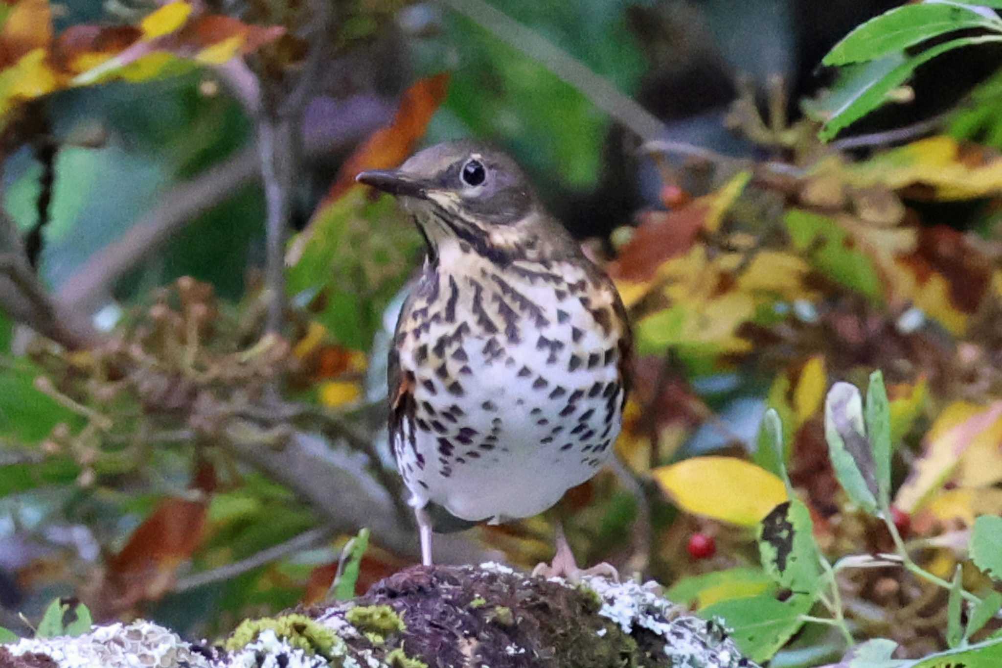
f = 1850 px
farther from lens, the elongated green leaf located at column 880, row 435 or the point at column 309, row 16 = the point at column 309, row 16
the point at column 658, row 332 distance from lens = 29.0 in
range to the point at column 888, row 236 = 29.0 in
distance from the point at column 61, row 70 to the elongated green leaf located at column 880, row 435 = 13.0 in
